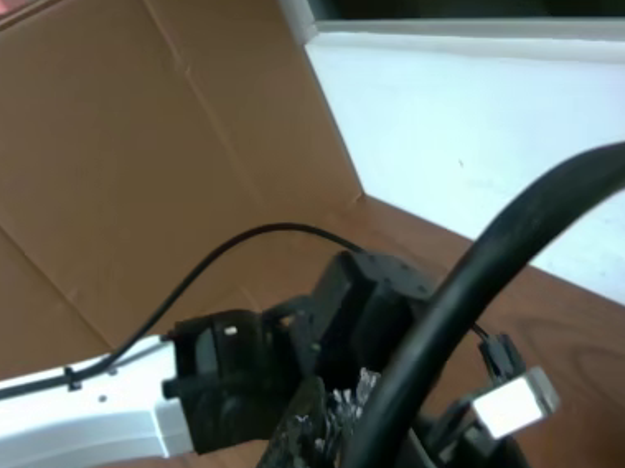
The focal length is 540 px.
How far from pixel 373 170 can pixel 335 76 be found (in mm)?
209

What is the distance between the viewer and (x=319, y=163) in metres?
1.12

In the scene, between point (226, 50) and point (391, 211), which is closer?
point (226, 50)

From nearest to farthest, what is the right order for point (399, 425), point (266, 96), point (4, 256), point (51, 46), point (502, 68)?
point (399, 425) → point (502, 68) → point (51, 46) → point (4, 256) → point (266, 96)

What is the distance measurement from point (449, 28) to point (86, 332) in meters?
0.79

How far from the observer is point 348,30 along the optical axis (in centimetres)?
91.3

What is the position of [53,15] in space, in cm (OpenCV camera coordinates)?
(-37.9, -32.1, 79.8)

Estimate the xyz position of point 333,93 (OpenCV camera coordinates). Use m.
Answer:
(0.043, -0.275, 1.045)

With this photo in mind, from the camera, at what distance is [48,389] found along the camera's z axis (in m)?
0.31

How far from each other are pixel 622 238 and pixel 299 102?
636 millimetres

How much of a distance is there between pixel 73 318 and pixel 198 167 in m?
0.35

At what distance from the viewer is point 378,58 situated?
85.4 centimetres

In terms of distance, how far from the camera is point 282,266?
1100 mm

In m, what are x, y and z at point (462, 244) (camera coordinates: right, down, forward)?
(0.266, 0.019, 0.935)

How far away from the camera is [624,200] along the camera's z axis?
23.73 inches

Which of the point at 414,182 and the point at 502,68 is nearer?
the point at 502,68

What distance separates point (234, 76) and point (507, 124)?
50.0 centimetres

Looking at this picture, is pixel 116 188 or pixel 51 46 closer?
pixel 51 46

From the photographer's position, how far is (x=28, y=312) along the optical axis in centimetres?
92.2

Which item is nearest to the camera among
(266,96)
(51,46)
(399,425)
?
(399,425)

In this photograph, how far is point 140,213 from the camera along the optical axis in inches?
37.90

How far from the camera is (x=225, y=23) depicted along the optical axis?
36.53 inches

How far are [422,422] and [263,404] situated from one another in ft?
0.34
